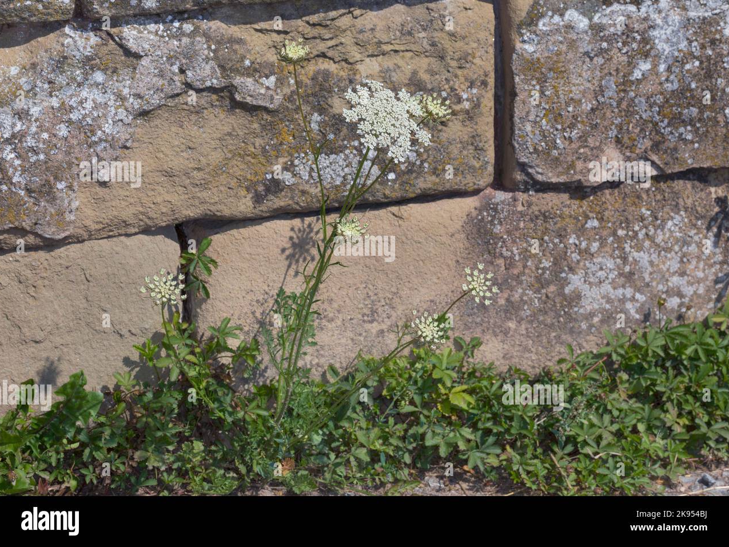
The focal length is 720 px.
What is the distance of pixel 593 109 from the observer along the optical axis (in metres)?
3.03

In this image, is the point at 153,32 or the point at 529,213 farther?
the point at 529,213

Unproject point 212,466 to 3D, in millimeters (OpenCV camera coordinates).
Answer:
(-613, 778, 2908)

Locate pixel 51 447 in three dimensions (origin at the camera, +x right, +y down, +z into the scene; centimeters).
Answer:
(-122, 68, 281)

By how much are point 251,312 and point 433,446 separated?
3.12 feet

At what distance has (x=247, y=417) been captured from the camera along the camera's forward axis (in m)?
2.87

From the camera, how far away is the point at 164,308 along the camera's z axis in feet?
9.97

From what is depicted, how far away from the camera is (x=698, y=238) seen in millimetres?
3315

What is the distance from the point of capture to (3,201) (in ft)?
8.73

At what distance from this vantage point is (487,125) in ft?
10.0

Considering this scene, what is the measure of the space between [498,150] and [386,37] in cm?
70

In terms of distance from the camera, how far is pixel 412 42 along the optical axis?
2.88 m

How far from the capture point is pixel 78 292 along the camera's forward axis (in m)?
2.90

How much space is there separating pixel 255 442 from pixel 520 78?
5.99ft

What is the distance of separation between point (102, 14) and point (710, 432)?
2.96 metres

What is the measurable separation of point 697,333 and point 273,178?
2.00 meters

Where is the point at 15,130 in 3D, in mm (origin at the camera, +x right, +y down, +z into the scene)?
(-1275, -523, 2628)

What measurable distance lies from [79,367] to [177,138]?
1035mm

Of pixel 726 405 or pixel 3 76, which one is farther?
pixel 726 405

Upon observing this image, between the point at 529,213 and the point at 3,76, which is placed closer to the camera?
the point at 3,76

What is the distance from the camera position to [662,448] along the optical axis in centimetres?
307
